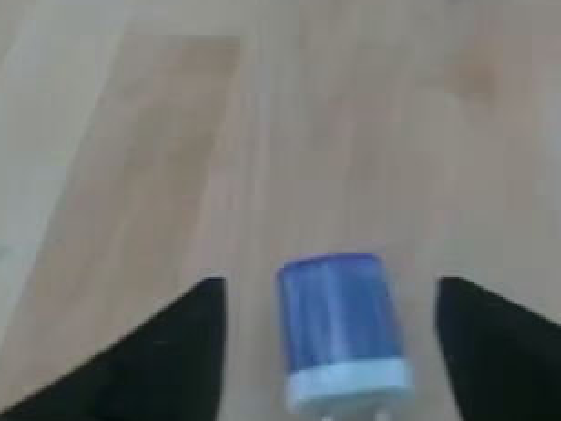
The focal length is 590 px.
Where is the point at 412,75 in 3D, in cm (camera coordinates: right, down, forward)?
(4.7, -4.8, 20.8)

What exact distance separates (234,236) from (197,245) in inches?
0.45

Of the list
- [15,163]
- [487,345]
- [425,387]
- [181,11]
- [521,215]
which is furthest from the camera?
[181,11]

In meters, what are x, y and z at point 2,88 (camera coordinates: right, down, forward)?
(-0.105, -0.046, 0.219)

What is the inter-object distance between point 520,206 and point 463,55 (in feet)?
0.209

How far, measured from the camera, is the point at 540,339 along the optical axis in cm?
7.9

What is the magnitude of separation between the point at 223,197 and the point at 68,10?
4.58 inches

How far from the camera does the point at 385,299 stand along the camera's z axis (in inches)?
5.45

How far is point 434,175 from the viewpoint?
0.610 ft

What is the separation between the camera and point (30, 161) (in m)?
0.200

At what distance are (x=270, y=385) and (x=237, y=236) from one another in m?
0.046

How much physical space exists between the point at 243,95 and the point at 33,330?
0.102 m

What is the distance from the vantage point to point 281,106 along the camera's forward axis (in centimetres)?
20.5

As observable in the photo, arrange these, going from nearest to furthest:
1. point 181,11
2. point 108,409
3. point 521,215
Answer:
point 108,409
point 521,215
point 181,11

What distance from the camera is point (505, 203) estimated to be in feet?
0.588

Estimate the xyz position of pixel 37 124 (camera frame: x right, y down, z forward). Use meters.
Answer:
(-0.087, -0.031, 0.208)

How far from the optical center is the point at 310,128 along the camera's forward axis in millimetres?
199

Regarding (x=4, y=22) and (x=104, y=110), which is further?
(x=4, y=22)

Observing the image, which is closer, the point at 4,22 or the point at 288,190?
the point at 288,190

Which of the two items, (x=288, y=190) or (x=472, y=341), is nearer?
(x=472, y=341)

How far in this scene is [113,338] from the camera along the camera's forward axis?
166mm

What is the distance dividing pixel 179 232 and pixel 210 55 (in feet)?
0.246

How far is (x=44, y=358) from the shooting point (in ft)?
0.540
